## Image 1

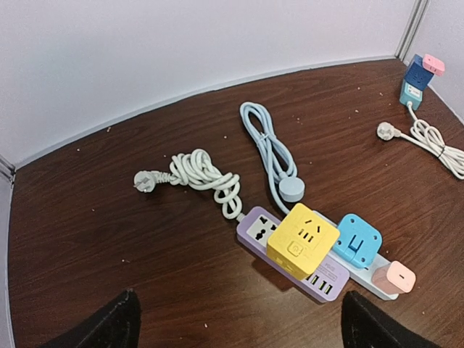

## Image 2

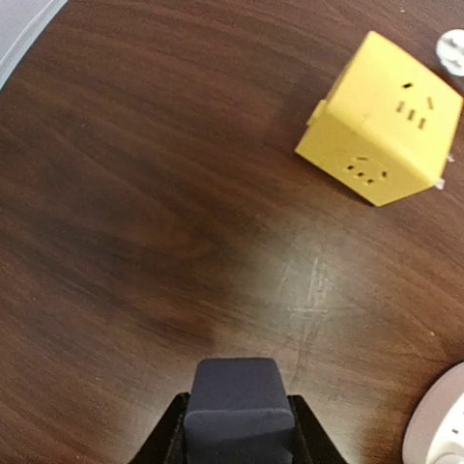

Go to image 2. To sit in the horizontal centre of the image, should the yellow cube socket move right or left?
left
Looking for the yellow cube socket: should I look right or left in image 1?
right
